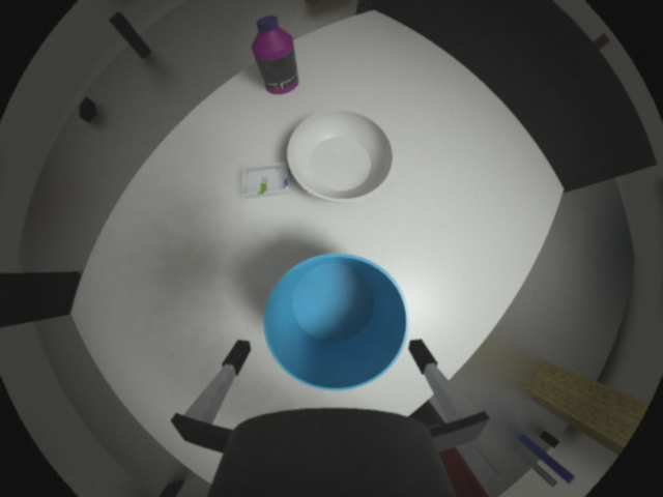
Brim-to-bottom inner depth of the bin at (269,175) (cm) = 1
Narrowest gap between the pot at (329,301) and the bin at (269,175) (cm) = 11
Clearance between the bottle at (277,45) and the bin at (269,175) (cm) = 15
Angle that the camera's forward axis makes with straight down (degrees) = 3
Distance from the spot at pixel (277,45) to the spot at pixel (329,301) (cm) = 38
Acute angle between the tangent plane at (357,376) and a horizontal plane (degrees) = 89
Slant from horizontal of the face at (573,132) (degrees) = 90
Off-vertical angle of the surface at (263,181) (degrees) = 90
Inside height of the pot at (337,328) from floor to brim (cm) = 11
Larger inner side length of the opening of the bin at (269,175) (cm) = 6
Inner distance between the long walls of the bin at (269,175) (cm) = 4
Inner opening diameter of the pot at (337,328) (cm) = 13
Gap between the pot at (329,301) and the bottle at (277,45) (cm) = 29
